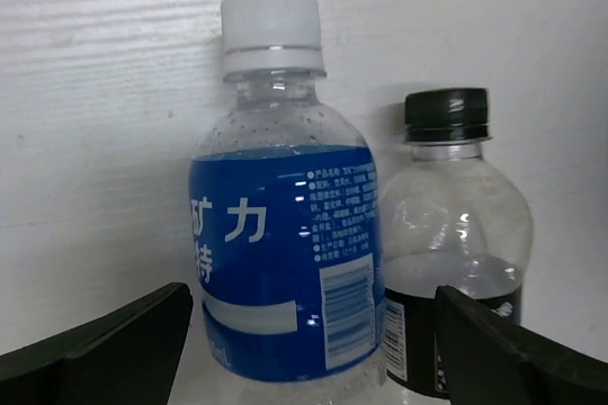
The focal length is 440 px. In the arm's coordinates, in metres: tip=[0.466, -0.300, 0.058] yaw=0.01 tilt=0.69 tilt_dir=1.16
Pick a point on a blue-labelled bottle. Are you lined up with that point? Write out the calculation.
Blue-labelled bottle: at (284, 207)
Spot straight below the gripper: (308, 294)
Gap right in the image ≈ -0.012 m
Gap up in the image ≈ 0.034 m
Image right, in the arm's axes = (cos(yaw), sin(yaw)) = (cos(0.01), sin(0.01)) = (1.000, 0.010)
Image up, in the arm's axes = (-sin(yaw), cos(yaw)) = (-0.010, 1.000)
Move = gap right * image right + gap up * image up = -0.012 * (1.000, 0.010) + 0.034 * (-0.010, 1.000) = (-0.012, 0.034) m
Target = tip + move = (0.466, -0.300) + (-0.012, 0.034) = (0.454, -0.266) m
Length of the move = sqrt((-0.012)^2 + 0.034^2) = 0.036 m
Lined up (within 0.02 m)? 0.036 >= 0.02, so no
